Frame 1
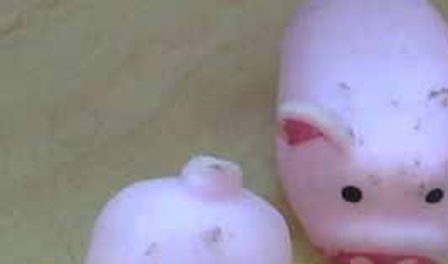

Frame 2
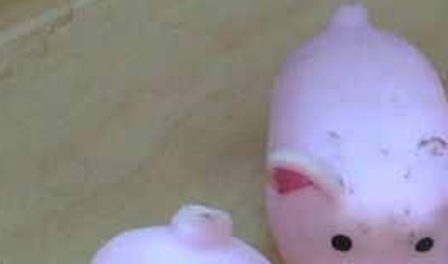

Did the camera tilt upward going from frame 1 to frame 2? Yes.
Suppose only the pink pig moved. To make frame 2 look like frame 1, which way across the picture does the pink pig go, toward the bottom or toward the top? Toward the top.
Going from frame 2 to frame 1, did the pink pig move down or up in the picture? Up.
